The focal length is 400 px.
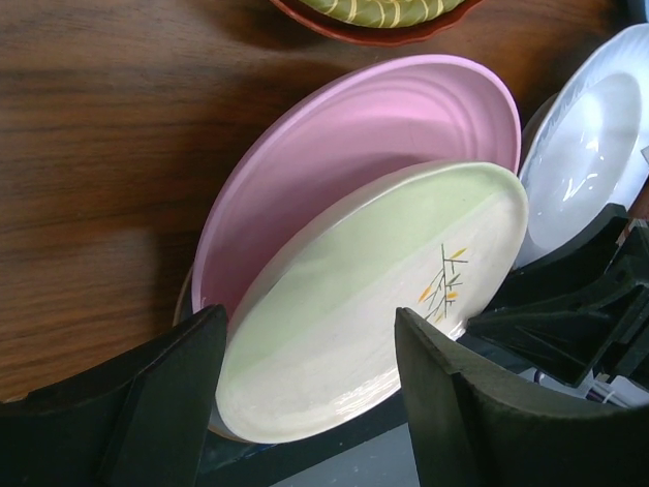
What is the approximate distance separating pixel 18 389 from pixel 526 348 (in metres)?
0.305

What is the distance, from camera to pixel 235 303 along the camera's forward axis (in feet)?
0.575

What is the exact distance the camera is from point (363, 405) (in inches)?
11.69

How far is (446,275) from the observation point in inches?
9.75

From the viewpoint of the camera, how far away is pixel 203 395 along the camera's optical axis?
118mm

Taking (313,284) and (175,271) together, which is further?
(175,271)

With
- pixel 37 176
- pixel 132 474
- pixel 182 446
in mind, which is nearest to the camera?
pixel 132 474

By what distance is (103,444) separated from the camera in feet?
0.219

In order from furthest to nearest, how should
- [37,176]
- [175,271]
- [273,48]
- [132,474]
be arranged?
[175,271] > [273,48] > [37,176] > [132,474]

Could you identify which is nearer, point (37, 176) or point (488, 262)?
point (37, 176)

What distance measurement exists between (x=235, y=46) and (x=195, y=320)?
0.120 metres

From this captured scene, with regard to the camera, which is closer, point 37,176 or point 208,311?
point 208,311

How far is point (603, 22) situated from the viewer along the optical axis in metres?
0.303

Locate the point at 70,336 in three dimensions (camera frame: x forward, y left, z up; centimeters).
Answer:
(19.0, 12.0, -4.4)

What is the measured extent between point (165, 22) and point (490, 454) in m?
0.176

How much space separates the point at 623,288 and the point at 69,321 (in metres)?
0.289

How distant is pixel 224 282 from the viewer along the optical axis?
167 millimetres

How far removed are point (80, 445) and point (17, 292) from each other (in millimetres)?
145

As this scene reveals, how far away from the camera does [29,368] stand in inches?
7.35

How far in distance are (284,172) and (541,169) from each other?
0.845ft

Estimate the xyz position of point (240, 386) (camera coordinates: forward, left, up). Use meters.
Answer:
(0.196, 0.041, -0.070)

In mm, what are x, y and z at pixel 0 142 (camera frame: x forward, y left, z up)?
(146, 117, 37)

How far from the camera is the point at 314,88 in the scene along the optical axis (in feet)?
0.663
